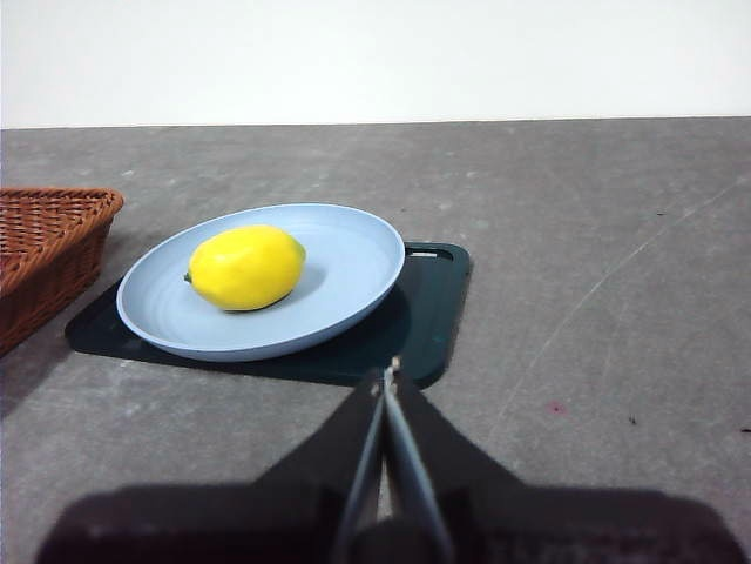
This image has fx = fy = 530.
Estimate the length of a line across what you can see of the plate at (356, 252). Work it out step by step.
True size ≈ 19.0 cm
Opposite edges: (119, 311), (404, 254)
Size in the image = sqrt((404 - 119)^2 + (311 - 254)^2) = 291 px
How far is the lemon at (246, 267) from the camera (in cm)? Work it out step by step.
True size ≈ 7.3 cm
Opposite edges: (189, 267), (302, 267)
Size in the image = 302 - 189 = 113 px
Depth = focal length * true size / size in the image = 530 * 7.3 / 113 = 34.2 cm
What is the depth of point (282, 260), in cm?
35.1
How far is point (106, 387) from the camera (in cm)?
32.8
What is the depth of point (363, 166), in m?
0.619
